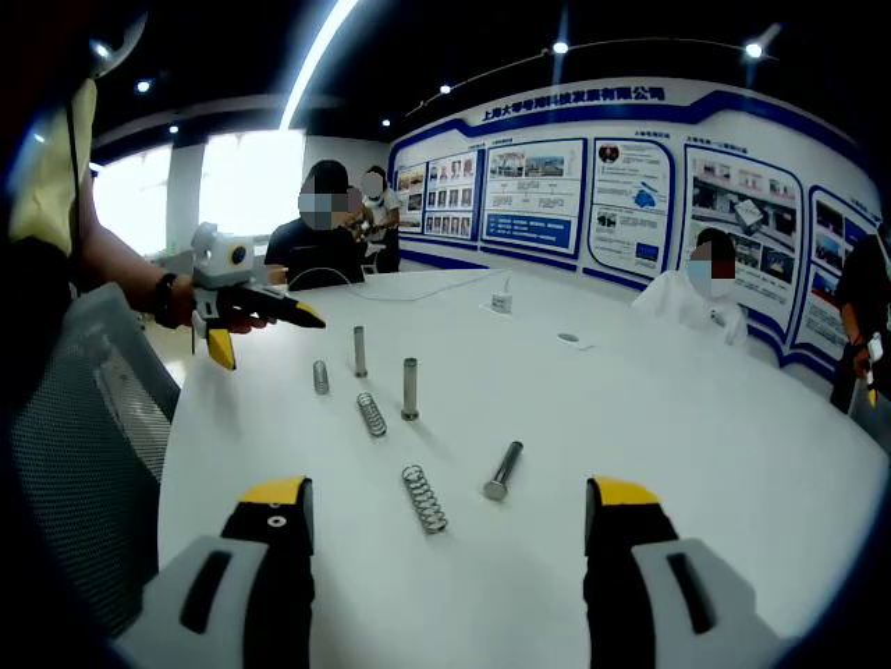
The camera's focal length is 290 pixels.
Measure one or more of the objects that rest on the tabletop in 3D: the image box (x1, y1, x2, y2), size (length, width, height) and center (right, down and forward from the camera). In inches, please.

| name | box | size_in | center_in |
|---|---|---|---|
| metal pin | [483, 442, 523, 500] | [2.0, 0.6, 0.6] | [1.7, 3.9, 7.7] |

